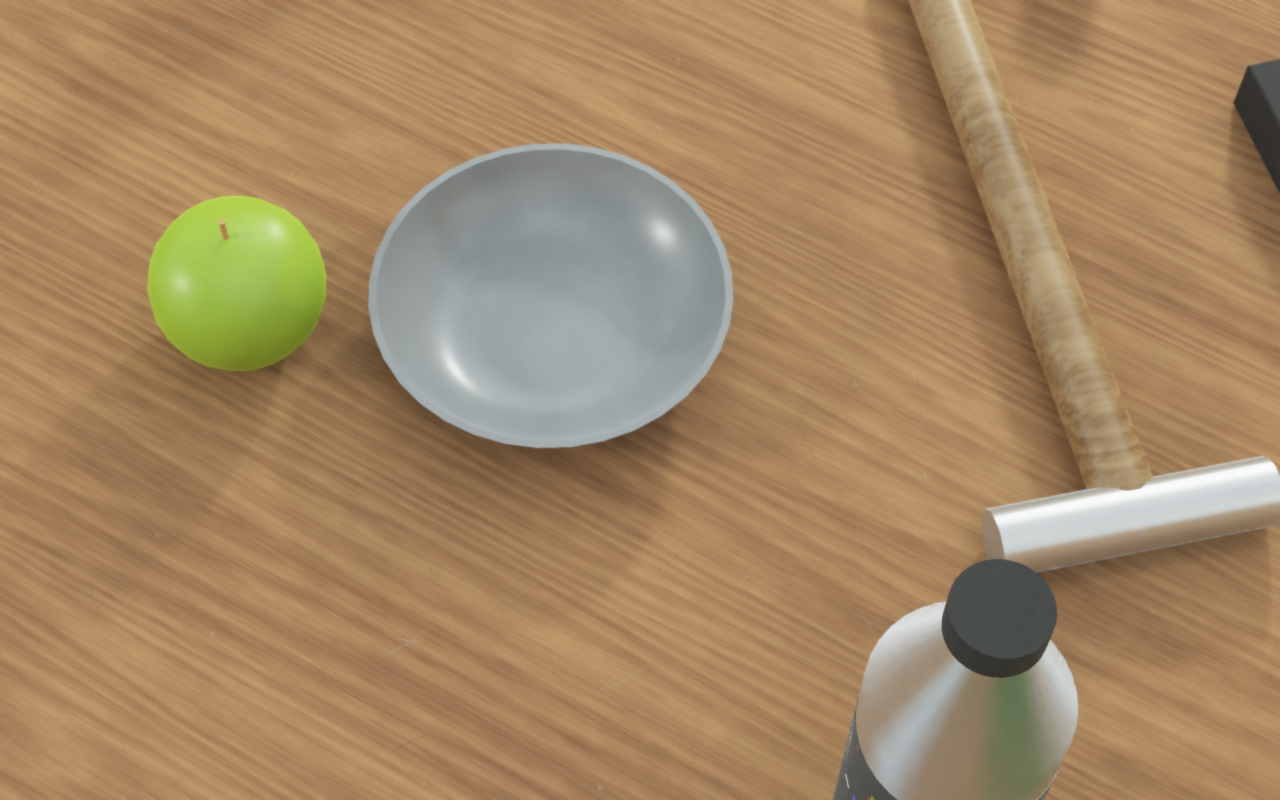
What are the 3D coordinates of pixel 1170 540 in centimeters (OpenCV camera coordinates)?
(19.9, 5.3, 82.9)

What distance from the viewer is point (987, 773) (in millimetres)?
635

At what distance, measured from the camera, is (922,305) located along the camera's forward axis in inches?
35.39

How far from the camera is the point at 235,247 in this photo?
83.3 cm

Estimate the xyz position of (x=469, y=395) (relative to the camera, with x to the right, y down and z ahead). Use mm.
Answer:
(-67, -2, 865)

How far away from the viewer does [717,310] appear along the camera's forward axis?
0.866m

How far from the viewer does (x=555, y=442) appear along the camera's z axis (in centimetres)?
82.9

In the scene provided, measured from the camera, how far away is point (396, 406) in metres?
0.871

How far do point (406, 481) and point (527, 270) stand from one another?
0.347 feet

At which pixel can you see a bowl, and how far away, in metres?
[550,295], 0.894 metres

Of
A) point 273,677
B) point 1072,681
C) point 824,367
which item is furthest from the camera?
point 824,367

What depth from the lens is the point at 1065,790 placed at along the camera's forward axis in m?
0.793

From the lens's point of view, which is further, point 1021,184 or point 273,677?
point 1021,184

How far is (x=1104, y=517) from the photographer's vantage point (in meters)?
0.821

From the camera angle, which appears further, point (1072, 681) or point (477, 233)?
point (477, 233)

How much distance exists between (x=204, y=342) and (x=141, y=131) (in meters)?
0.144

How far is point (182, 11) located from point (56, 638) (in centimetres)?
30.2

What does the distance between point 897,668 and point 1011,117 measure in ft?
1.147
